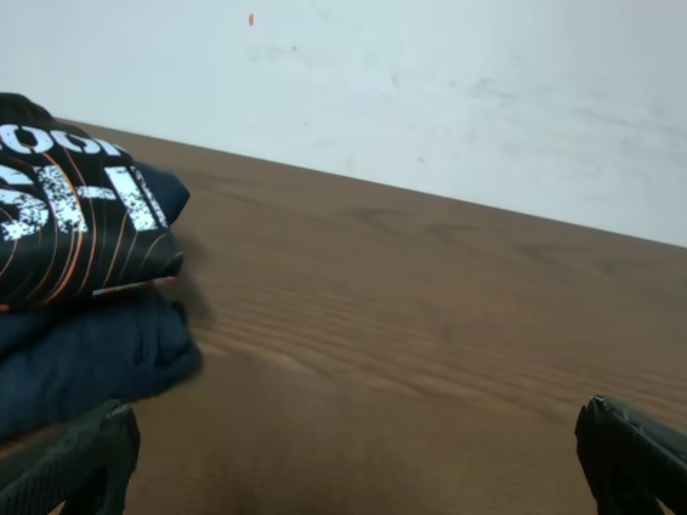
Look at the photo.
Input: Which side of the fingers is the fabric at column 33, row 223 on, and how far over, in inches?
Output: Left by 5.9 inches.
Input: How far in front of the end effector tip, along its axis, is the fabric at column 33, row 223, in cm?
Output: Roughly 12.6 centimetres.
